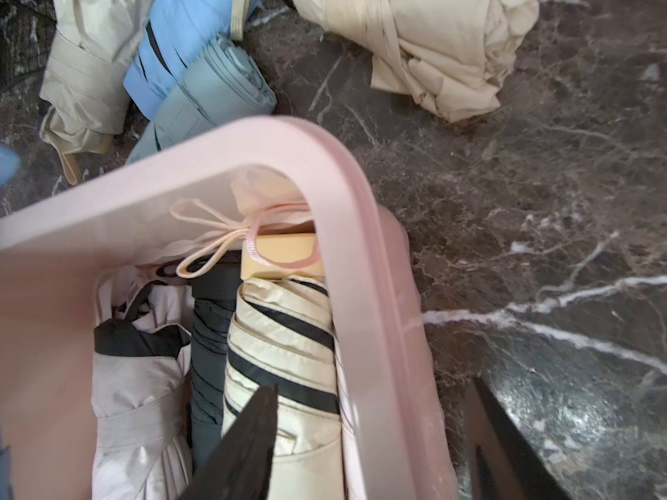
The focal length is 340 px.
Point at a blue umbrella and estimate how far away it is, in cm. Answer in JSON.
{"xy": [190, 14], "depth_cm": 24.3}
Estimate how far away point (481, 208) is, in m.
0.204
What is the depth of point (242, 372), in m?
0.168
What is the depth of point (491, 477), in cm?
7.6
